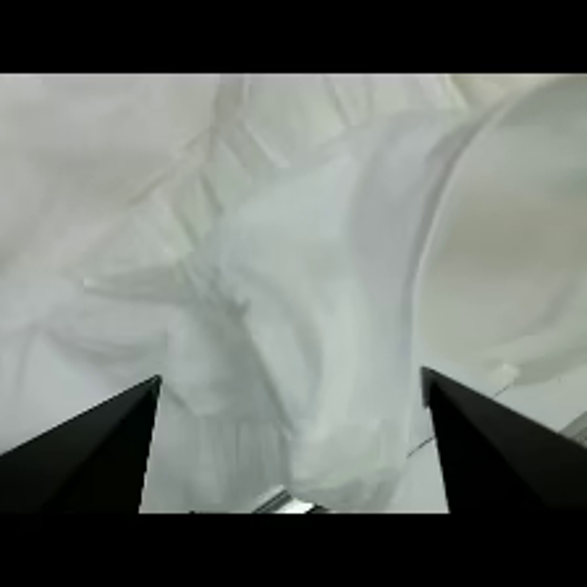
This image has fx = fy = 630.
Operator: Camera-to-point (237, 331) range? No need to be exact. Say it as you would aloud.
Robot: forty centimetres
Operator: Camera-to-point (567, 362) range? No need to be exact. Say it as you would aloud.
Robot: fifty centimetres
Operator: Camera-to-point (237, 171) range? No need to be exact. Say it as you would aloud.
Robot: thirty-nine centimetres
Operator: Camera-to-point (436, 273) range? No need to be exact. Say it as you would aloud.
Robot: forty-four centimetres
